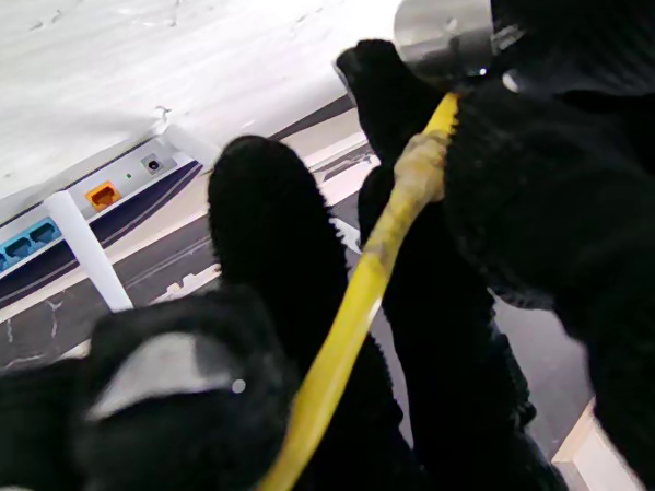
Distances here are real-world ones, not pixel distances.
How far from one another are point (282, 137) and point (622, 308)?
26.83 inches

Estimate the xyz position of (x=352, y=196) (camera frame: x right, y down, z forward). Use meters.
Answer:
(0.035, -0.063, 0.764)

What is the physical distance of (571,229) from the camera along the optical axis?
0.067 metres

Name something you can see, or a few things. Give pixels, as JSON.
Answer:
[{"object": "cable", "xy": [330, 359]}]

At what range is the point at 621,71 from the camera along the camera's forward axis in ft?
0.267

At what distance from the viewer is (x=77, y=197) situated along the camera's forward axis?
36.6 centimetres

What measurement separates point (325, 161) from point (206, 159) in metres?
0.409

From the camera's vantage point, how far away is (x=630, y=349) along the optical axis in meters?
0.058

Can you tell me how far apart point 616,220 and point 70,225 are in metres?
0.328

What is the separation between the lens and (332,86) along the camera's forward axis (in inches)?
25.30

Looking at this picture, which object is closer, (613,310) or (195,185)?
(613,310)

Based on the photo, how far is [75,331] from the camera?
565 mm

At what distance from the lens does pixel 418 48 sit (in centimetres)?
9.5

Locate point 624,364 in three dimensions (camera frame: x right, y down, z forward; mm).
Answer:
(31, 12, 59)

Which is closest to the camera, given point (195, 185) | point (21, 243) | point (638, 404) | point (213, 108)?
point (638, 404)

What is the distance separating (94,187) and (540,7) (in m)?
0.335

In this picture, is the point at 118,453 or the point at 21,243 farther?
the point at 21,243

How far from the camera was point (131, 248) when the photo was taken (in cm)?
60.9
